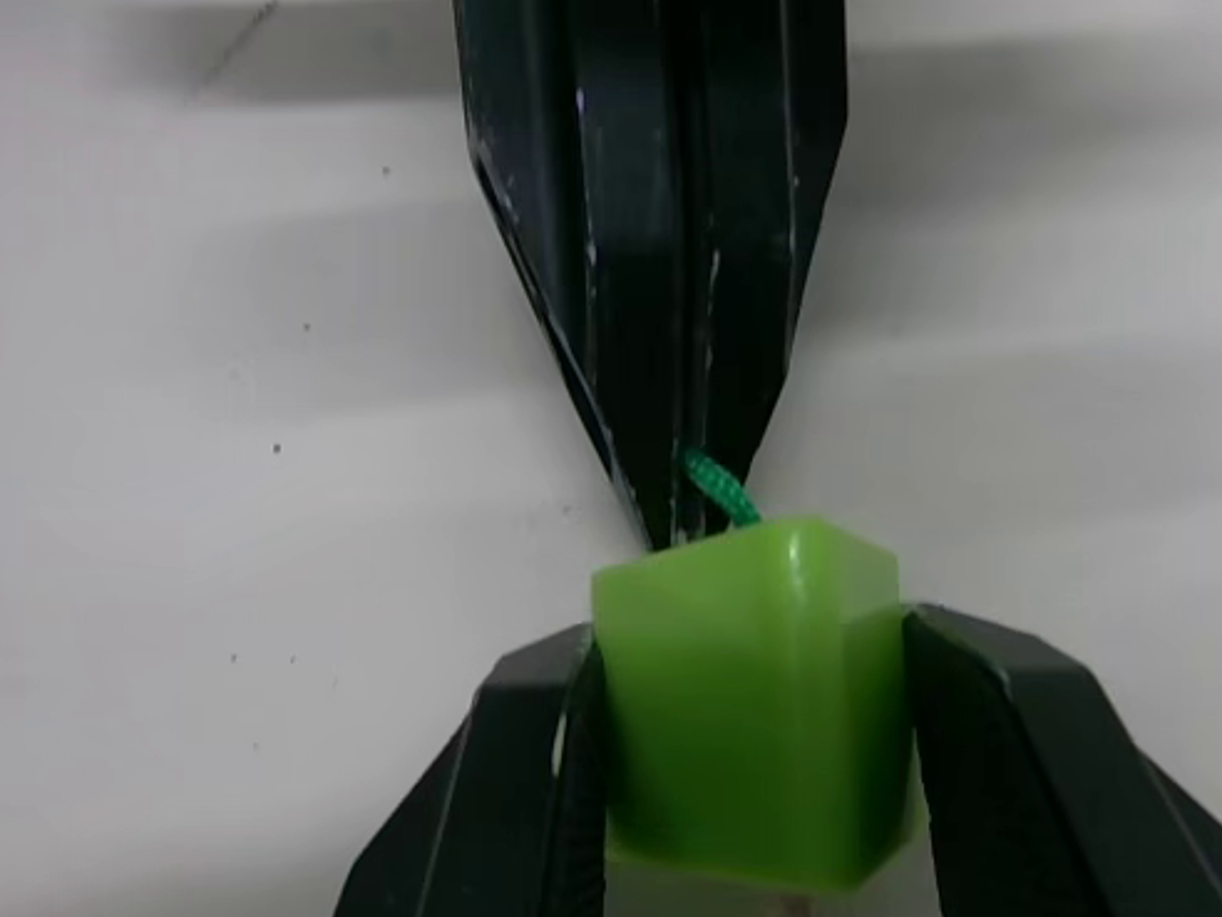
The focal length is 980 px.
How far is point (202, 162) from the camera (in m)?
0.114
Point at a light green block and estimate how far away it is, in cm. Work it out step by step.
Location: (756, 707)
Opposite edges: (743, 527), (767, 889)
Size in the image = √((767 - 743)² + (889 - 527)²) = 363 px
Real size ≈ 3.0 cm
Distance from the camera = focal length · real size / size in the image = 980 · 3.0 / 363 = 8.1 cm
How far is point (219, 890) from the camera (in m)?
0.094
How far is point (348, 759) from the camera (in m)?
0.098
